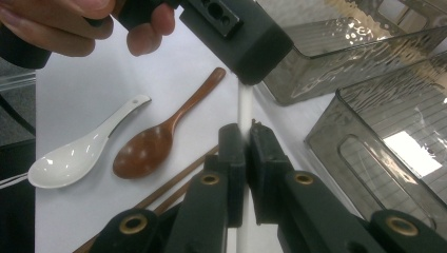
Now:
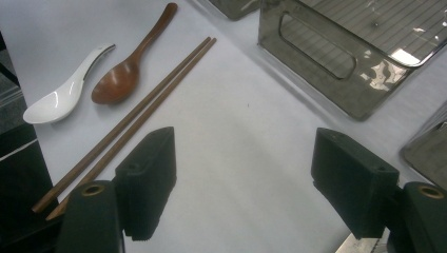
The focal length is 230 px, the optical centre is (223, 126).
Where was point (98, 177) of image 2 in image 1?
out of view
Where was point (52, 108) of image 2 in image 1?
[62, 167]
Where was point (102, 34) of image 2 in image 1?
[140, 82]
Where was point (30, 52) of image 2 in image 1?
[58, 82]
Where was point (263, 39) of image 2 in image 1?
[312, 139]
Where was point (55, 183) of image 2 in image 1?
out of view
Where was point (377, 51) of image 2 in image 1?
out of view
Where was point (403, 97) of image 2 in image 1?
out of view
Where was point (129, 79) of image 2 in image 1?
[160, 151]
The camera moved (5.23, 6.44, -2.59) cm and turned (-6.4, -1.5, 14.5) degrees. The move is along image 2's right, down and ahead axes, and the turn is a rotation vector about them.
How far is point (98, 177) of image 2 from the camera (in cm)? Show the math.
Match in image 1: out of view, so can't triangulate
Estimated depth: about 21.0 cm
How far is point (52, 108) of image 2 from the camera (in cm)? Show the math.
Match in image 1: (62, 167)
Lens distortion: small
Corrected for the turn = (62, 167) rotated by (6.4, 1.5, -14.5) degrees = (86, 177)
Shift in y = 177 - 108 = 69 px
Pixels from centre = 177 - 126 = 51 px
Depth = (focal length * move down - pixels from centre * move ahead) / shift = (230 * 6.44 - 51 * (-2.59)) / 69 = (1481.2 - (-132.09)) / 69 = 1613.29 / 69 = 23.4 cm
